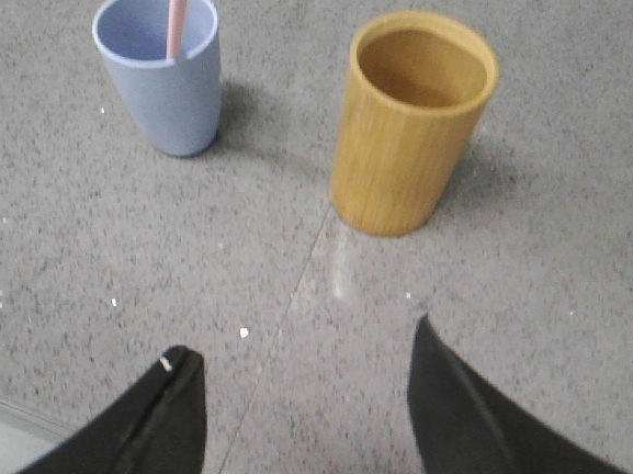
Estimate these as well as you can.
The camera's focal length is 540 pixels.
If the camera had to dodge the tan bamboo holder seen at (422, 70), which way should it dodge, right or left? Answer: left
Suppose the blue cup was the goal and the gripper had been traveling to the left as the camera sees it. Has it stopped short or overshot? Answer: stopped short
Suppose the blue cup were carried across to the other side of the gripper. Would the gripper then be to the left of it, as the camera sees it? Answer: yes
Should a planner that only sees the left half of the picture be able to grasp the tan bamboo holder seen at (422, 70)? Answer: no
